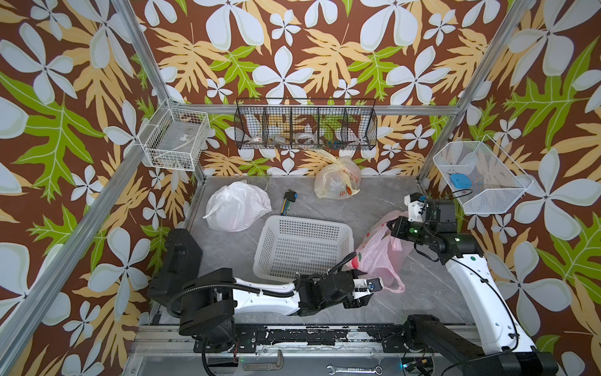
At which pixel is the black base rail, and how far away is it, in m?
(392, 337), 0.748 m
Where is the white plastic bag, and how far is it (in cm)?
(248, 204), 96.6 cm
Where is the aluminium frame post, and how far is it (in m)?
(446, 138), 1.048 m
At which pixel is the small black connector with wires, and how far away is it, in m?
(290, 197), 1.124 m
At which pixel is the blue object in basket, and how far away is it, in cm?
(460, 180), 84.7 cm
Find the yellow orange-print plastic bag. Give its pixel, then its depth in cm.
(340, 180), 106.8 cm
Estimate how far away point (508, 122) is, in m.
0.74
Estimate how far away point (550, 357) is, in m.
0.37
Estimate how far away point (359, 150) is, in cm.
113.5
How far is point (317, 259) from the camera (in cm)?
93.2
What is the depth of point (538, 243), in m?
0.64
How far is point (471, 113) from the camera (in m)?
0.91
